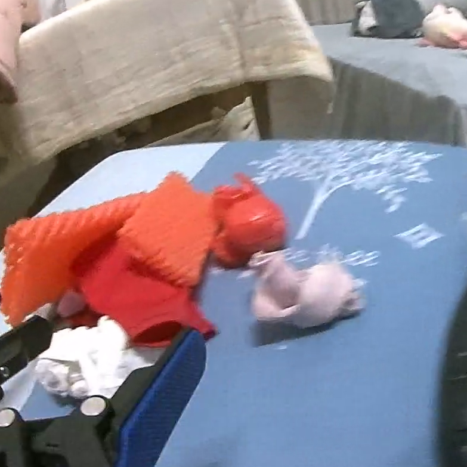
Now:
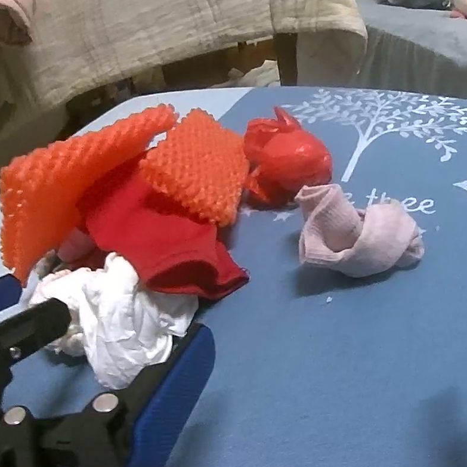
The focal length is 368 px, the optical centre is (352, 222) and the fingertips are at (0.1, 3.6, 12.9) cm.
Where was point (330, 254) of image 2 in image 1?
[278, 312]
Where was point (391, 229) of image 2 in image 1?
[329, 287]
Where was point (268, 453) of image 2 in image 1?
out of view
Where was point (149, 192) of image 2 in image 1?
[128, 258]
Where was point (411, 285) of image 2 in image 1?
[352, 333]
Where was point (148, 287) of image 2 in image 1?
[135, 343]
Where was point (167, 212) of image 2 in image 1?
[145, 275]
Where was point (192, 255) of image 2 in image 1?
[168, 316]
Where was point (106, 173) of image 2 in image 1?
[93, 242]
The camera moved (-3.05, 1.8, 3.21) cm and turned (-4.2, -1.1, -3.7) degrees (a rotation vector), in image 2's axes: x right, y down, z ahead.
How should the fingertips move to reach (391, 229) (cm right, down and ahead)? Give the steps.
Match in image 1: (329, 287)
Lens distortion: small
With the camera's turn undone = (329, 287) rotated by (4.2, 1.1, 3.7) degrees = (333, 258)
Disparity in x = 333 - 391 = -58 px
Pixels from centre = 333 - 352 = -19 px
Depth = (focal length * move right - pixels from centre * move ahead) / disparity = (368 * (-3.05) - (-19) * 3.21) / (-58) = (-1122.4 - (-60.99)) / (-58) = -1061.41 / (-58) = 18.3 cm
Right of the camera = (x - centre x) * depth / focal length = (391 - 352) * 18.3 / 368 = 1.9 cm
Down from the camera = (y - centre y) * depth / focal length = (229 - 222) * 18.3 / 368 = 0.3 cm
From the fingertips = (right, down, depth) - fingertips = (1.9, 0.3, 18.3) - (0.1, 3.6, 12.9) = (1.8, -3.3, 5.4) cm
Between the fingers? no
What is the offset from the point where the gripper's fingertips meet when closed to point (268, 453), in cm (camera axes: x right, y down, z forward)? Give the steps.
Match in image 1: out of view, so can't triangulate
Depth ≈ 12.3 cm
Right of the camera ≈ -3.3 cm
Down from the camera ≈ 9.2 cm
From the fingertips = (right, down, depth) - fingertips = (-3.3, 9.2, 12.3) - (0.1, 3.6, 12.9) = (-3.4, 5.6, -0.6) cm
Between the fingers? no
